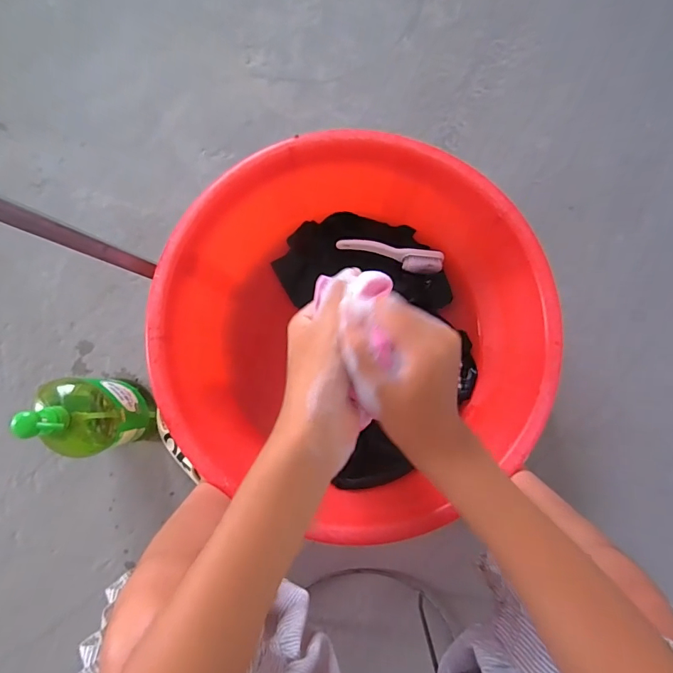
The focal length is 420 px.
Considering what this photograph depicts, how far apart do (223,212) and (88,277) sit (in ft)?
1.075

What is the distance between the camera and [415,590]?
0.723 m

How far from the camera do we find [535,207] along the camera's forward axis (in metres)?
0.807

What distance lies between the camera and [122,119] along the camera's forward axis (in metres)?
0.813

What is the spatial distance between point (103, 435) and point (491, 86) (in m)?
0.948

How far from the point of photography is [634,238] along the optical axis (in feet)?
2.651

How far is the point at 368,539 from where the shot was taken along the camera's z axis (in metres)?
0.549

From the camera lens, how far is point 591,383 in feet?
2.562

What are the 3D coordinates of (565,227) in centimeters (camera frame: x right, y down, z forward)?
(44.3, -21.2, 81.2)

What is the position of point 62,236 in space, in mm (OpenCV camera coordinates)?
(-332, -121, 507)

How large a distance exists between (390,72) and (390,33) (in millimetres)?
83

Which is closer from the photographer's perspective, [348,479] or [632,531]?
[348,479]

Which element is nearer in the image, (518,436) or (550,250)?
(518,436)

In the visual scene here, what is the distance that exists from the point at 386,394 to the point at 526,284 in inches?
18.64

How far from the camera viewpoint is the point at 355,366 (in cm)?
24.0

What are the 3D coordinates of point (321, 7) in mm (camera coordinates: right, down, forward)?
(-30, -671, 855)

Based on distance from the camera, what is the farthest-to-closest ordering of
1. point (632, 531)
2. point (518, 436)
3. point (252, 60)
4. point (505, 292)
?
point (252, 60) → point (632, 531) → point (505, 292) → point (518, 436)

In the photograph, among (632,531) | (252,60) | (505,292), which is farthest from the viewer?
(252,60)

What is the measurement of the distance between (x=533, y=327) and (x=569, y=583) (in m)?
0.434

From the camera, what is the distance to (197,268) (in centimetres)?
63.3

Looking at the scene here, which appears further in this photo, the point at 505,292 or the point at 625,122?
the point at 625,122

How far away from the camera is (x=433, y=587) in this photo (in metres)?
0.723

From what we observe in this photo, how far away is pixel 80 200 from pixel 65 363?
305 mm
